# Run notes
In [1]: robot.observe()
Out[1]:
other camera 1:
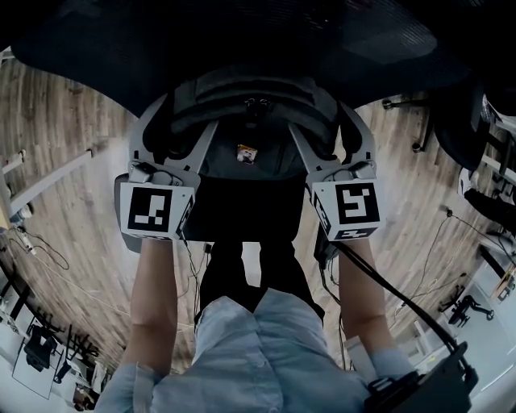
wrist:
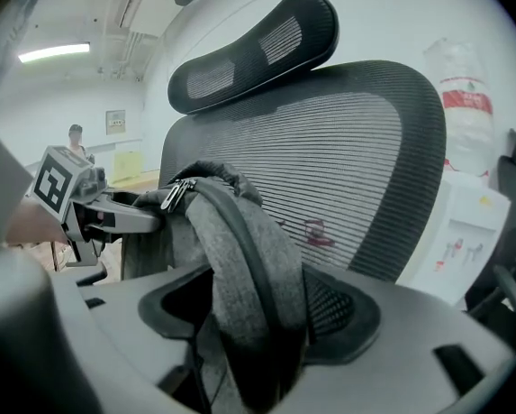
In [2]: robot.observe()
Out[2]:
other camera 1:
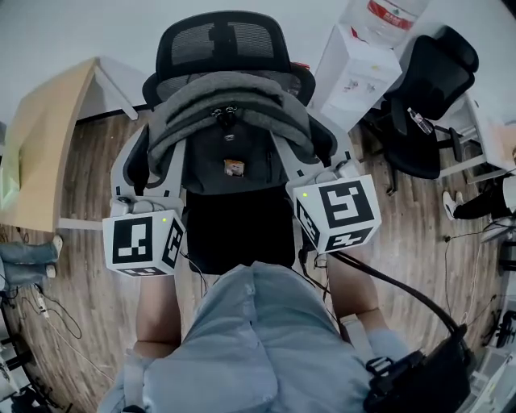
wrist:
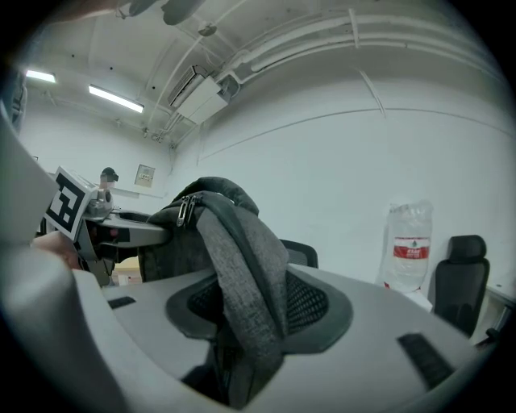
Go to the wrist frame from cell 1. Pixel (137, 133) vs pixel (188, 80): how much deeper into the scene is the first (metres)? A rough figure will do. 2.0 metres
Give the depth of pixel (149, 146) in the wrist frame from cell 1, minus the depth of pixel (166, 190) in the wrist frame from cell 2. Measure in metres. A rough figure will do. -0.6 metres
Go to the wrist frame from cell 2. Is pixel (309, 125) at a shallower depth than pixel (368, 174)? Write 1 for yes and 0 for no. 0
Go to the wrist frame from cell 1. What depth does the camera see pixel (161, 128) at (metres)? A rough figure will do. 1.6 metres
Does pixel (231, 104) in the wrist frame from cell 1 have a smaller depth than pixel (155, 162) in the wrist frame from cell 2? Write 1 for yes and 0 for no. 1
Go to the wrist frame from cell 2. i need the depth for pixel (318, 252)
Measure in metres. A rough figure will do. 0.7 metres
